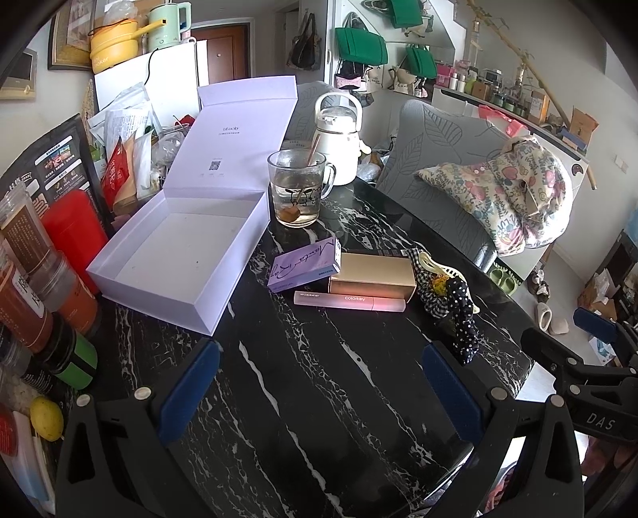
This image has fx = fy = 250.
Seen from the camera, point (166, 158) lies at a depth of 392 millimetres.
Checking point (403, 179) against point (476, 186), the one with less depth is point (476, 186).
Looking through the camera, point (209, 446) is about 168 millimetres away.
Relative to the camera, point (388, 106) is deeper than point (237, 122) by 1558 millimetres.
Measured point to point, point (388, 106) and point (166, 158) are 2315 millimetres apart.
